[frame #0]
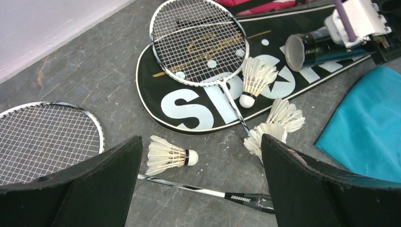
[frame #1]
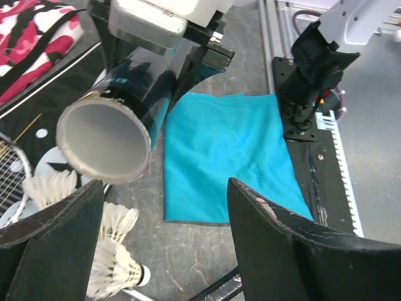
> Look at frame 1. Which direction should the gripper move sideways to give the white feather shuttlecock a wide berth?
right
